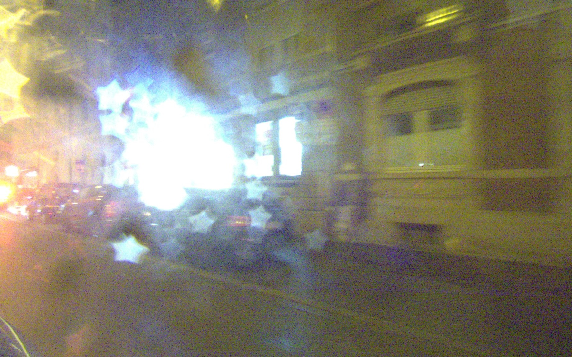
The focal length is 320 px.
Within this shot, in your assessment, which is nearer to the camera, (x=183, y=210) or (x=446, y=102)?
(x=183, y=210)

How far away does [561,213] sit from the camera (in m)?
5.68

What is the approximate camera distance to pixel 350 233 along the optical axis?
8000 millimetres

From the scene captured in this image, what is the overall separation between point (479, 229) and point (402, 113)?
2994 mm

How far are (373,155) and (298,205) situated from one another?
8.15 ft

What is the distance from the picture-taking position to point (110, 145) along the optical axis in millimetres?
17490

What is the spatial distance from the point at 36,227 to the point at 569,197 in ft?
52.4

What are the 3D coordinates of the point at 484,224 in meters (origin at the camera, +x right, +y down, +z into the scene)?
(3.82, 0.86, 6.34)

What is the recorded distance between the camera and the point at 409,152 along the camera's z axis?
769 cm

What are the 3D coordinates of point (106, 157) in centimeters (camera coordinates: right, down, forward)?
(-1033, -119, 1812)

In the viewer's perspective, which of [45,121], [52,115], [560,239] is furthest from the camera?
[45,121]

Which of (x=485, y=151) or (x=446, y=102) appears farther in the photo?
(x=446, y=102)

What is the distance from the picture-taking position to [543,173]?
591cm

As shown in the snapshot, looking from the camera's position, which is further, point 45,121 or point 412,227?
point 45,121

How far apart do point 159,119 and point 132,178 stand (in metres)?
3.81

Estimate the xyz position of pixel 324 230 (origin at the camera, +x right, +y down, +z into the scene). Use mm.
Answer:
(1004, 1336, 8458)

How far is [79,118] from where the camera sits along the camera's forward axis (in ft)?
69.6

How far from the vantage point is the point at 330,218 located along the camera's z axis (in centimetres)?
846

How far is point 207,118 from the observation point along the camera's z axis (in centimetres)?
1222

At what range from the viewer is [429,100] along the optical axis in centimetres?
736

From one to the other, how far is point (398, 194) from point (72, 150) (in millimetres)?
22792

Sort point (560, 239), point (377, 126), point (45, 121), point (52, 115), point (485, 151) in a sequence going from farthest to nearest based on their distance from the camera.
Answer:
point (45, 121), point (52, 115), point (377, 126), point (485, 151), point (560, 239)

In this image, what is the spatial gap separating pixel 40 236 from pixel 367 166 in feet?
33.8
